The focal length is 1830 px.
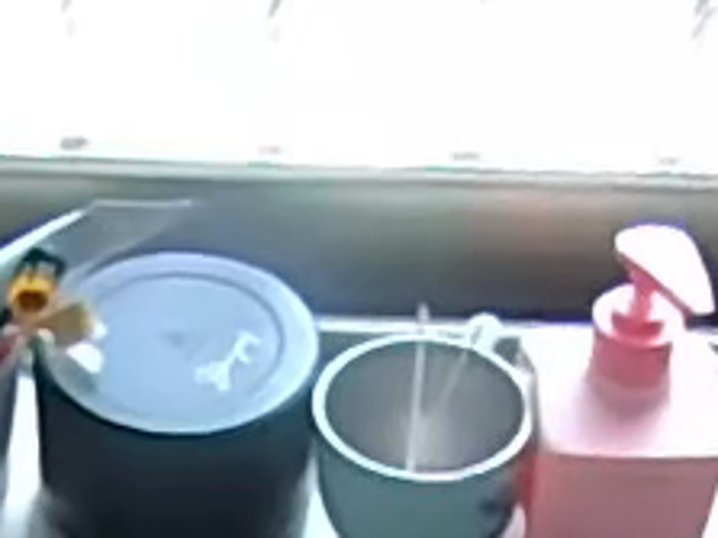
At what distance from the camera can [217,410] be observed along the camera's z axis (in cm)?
67.3

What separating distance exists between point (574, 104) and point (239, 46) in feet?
0.57

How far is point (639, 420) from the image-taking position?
2.193 feet

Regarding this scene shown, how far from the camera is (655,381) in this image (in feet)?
2.19

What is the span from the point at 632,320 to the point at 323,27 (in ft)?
1.04

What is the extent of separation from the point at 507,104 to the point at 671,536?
32.0 centimetres

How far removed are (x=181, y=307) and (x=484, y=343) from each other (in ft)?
0.38

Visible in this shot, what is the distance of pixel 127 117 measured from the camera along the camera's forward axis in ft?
3.13

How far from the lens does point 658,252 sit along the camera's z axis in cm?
64.0

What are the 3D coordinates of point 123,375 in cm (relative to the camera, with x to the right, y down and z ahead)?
(-8.7, 3.9, 67.4)

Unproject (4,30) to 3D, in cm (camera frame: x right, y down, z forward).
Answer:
(-18.0, -12.2, 92.0)

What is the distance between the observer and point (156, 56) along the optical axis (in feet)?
3.07

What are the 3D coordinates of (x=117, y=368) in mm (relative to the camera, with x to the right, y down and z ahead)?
(-90, 37, 676)

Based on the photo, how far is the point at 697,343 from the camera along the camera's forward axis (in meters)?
0.68

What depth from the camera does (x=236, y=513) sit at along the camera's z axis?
700mm

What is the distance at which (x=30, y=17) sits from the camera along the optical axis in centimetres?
91.6
